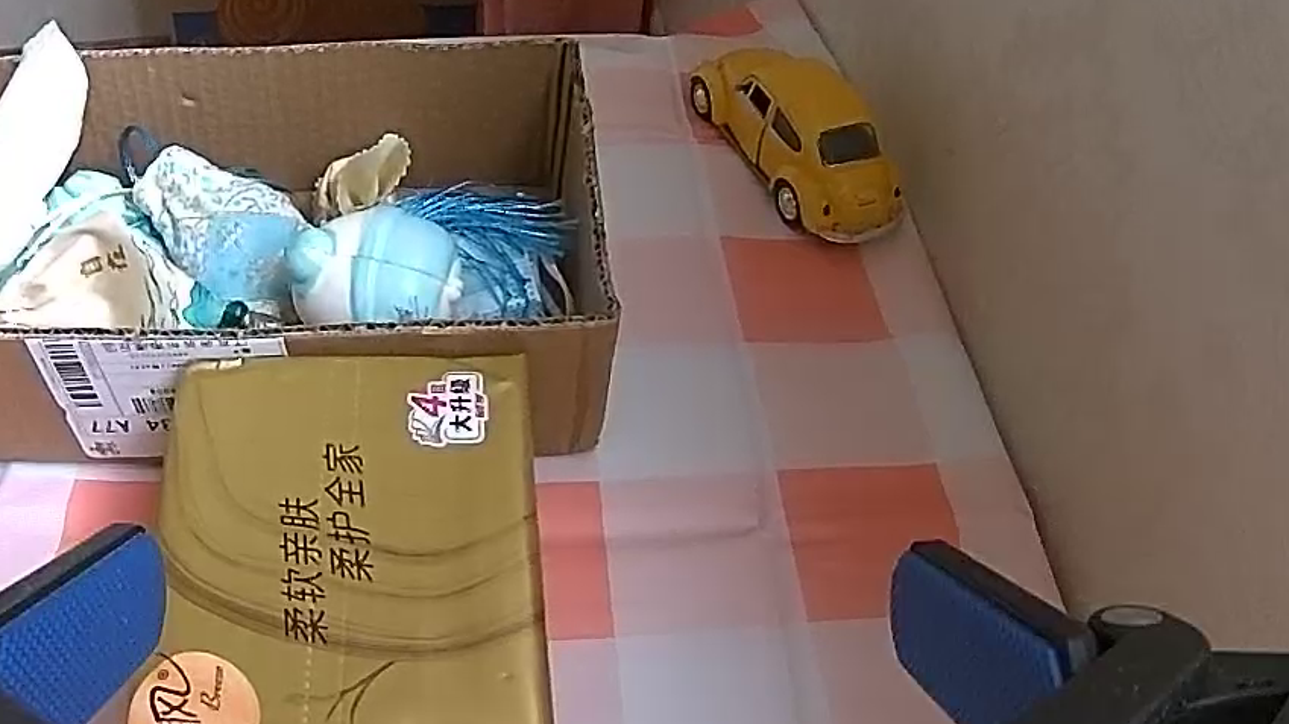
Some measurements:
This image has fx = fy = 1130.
(1) Is the yellow toy car too wide to fit in the gripper, which opens to 100 mm? Answer yes or no.
Solution: No
(2) The yellow toy car is the destination. Which way should the cardboard box at pixel (498, 113) be pushed: left or right?
Solution: Right
